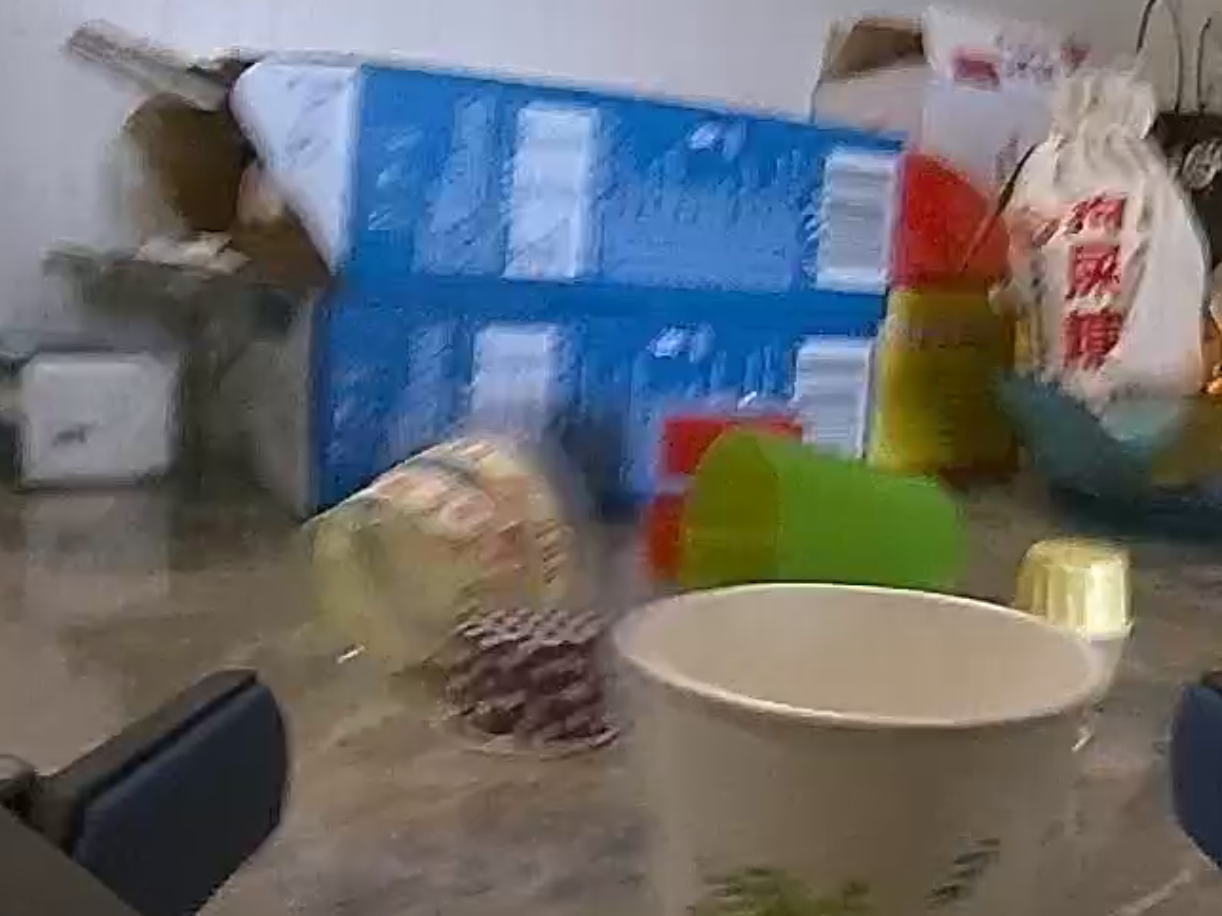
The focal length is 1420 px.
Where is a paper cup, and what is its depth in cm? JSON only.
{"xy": [854, 812], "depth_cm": 17.1}
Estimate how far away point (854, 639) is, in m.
0.219
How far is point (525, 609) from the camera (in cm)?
38.1
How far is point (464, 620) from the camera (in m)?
0.370
